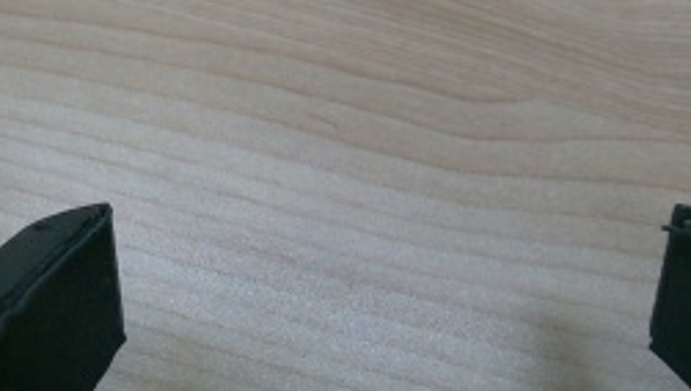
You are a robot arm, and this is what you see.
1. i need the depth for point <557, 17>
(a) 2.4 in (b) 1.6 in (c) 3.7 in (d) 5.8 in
(d)
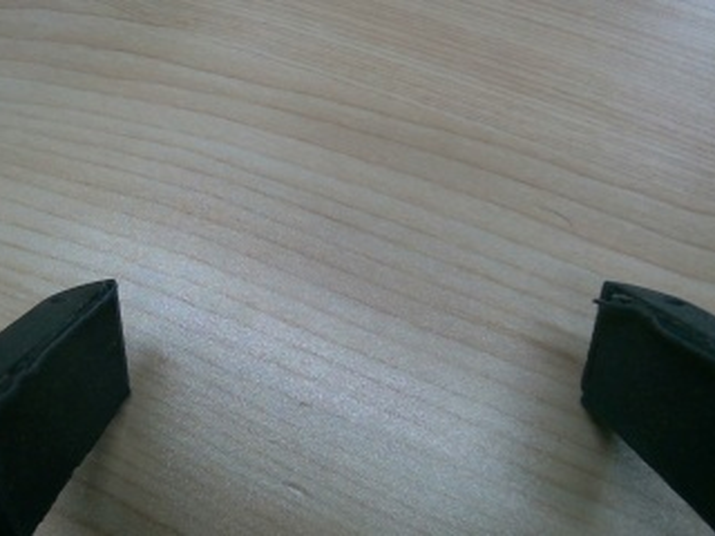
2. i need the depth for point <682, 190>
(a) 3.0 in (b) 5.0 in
(b)
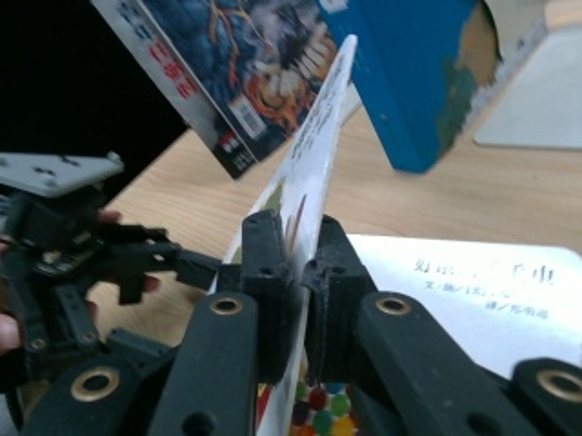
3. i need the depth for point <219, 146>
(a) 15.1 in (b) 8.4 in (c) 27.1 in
(a)
